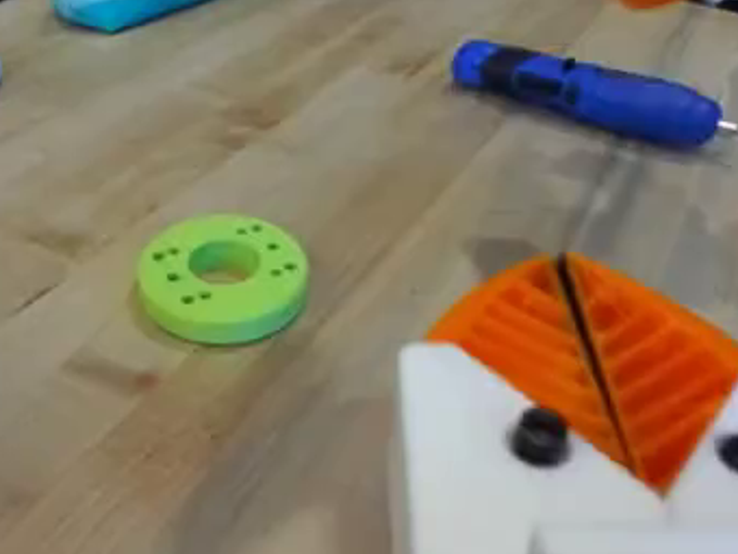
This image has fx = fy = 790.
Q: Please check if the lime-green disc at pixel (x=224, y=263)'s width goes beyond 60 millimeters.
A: yep
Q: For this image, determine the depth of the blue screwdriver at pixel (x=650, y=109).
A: 57 centimeters
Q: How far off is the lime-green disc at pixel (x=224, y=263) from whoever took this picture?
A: 43 centimeters
